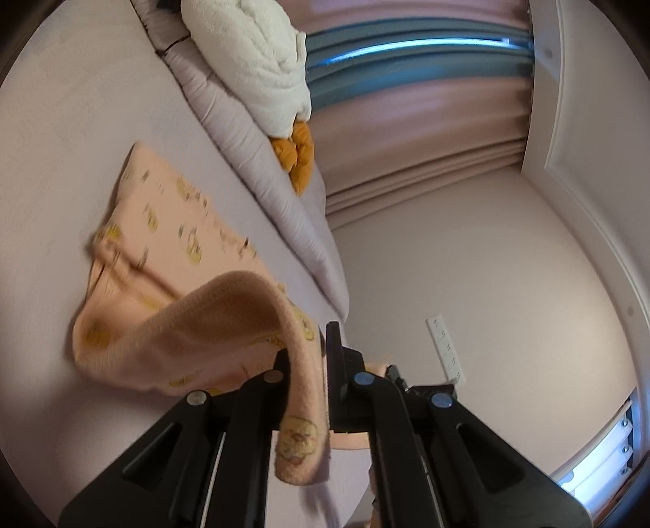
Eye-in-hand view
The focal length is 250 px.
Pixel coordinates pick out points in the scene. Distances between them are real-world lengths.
Q1. Any idea how far the spot at pixel (299, 51) is from the spot at pixel (347, 165)?
A1. about 102 centimeters

Q2. What's the camera depth reading for the spot at pixel (460, 127)?
A2. about 128 centimeters

Q3. Along the viewing direction, how far away is the spot at pixel (480, 358)?
A3. about 122 centimeters

